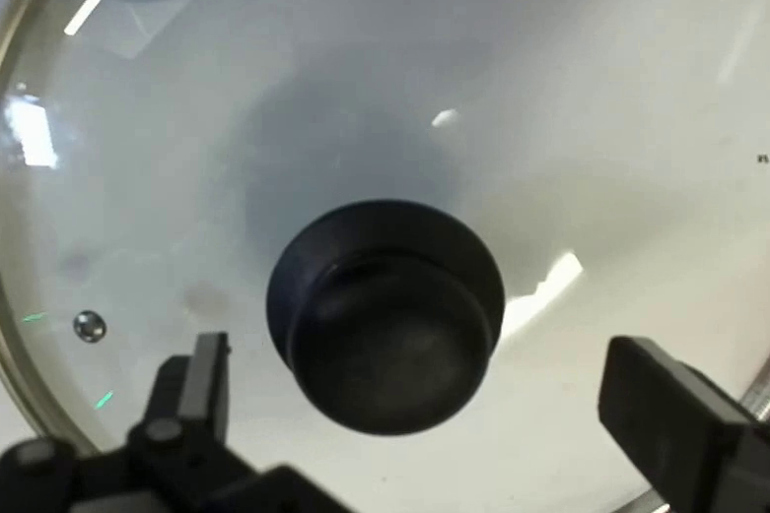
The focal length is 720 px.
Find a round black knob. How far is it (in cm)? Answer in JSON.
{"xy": [384, 287], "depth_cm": 15.8}
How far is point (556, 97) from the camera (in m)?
0.20
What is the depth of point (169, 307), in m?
0.24
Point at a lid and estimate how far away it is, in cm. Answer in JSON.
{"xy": [546, 80], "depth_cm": 20.3}
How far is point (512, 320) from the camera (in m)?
0.24
